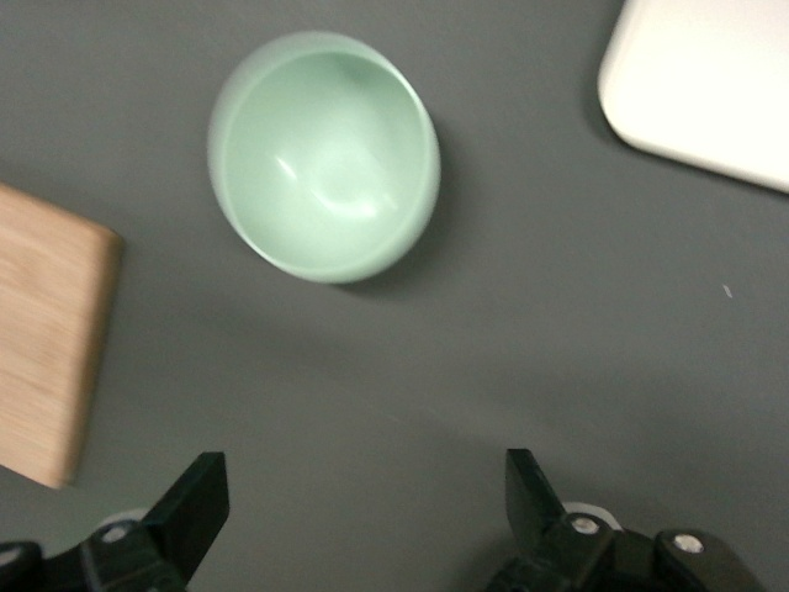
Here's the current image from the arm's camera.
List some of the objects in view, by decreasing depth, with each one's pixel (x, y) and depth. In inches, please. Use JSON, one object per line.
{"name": "wooden cutting board", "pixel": [58, 268], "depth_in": 14.7}
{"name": "light green bowl", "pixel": [323, 157], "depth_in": 12.9}

